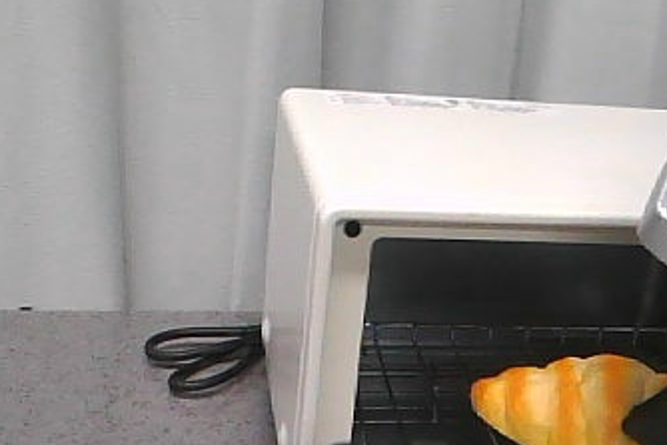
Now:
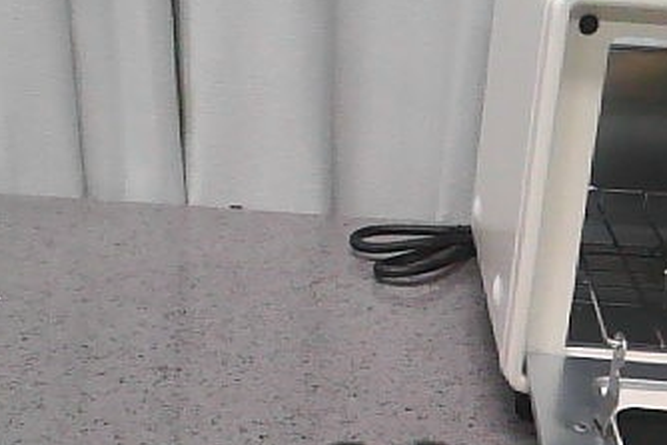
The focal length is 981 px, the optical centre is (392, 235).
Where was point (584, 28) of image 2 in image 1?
[349, 232]
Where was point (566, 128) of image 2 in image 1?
[336, 317]
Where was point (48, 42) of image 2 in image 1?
out of view
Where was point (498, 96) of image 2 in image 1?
[280, 238]
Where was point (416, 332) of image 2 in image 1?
out of view
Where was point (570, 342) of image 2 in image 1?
out of view
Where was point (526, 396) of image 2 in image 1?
out of view
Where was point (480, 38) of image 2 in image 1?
[265, 146]
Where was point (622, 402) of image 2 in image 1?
out of view
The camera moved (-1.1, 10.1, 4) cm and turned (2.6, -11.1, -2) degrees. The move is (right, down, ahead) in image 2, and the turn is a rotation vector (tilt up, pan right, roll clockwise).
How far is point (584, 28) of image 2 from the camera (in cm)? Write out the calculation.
Same point in image 1: (349, 232)
Lens distortion: small
Corrected for the turn = (349, 232) rotated by (-2.6, 11.1, 2) degrees = (540, 279)
Parallax in y = 279 - 28 = 251 px
Pixels from centre = 279 - 235 = 44 px
Depth = (focal length × move down - pixels from centre × move ahead) / parallax = (981 × 10.1 - 44 × 4) / 251 = (9908.1 - 176) / 251 = 9732.1 / 251 = 38.8 cm
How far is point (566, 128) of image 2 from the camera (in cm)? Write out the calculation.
Same point in image 1: (336, 317)
Lens distortion: small
Corrected for the turn = (336, 317) rotated by (-2.6, 11.1, 2) degrees = (523, 364)
Parallax in y = 364 - 128 = 236 px
Pixels from centre = 364 - 235 = 129 px
Depth = (focal length × move down - pixels from centre × move ahead) / parallax = (981 × 10.1 - 129 × 4) / 236 = (9908.1 - 516) / 236 = 9392.1 / 236 = 39.8 cm
